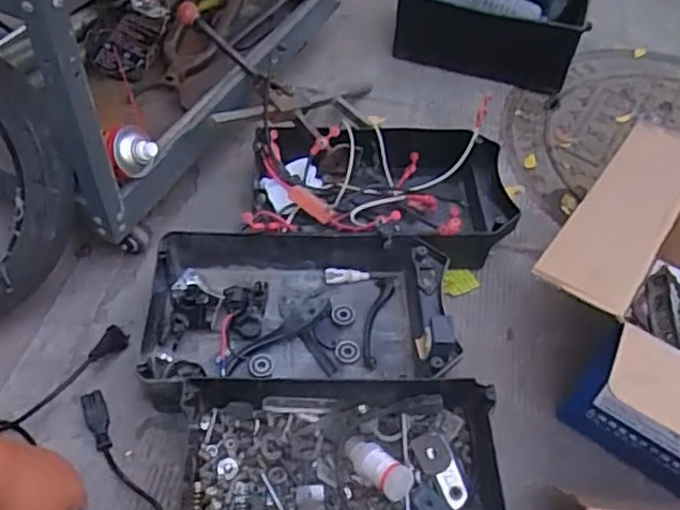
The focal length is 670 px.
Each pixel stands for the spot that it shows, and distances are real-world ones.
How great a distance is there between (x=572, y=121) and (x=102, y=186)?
82.6 centimetres

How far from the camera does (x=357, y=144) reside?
3.289ft

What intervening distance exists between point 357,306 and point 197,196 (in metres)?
0.315

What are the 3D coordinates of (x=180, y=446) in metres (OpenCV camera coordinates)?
(-0.179, 0.215, 0.748)

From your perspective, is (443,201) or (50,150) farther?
(443,201)

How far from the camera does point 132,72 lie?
1.054 meters

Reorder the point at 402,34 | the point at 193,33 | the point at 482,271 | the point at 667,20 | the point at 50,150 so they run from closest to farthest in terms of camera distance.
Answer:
the point at 50,150 → the point at 482,271 → the point at 193,33 → the point at 402,34 → the point at 667,20

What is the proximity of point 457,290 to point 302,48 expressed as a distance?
59.1cm

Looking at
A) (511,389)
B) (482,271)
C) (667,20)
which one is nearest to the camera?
(511,389)

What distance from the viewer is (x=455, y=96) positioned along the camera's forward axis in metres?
1.172

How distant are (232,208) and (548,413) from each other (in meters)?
0.528

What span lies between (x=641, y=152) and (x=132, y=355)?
0.663 m

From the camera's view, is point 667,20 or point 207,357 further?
point 667,20

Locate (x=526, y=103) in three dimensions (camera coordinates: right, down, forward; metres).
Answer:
(0.341, -0.277, 1.217)

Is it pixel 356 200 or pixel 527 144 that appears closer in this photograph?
pixel 356 200

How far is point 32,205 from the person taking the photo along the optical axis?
2.484ft

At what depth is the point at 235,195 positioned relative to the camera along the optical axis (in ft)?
3.330

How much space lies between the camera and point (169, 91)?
1.046 meters

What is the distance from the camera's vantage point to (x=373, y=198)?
0.988m

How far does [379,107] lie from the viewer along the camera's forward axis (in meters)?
1.175

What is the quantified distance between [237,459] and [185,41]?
71.1 cm

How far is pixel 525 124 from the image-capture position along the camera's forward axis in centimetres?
117.5

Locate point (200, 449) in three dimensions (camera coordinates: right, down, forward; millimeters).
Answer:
(-150, 210, 718)
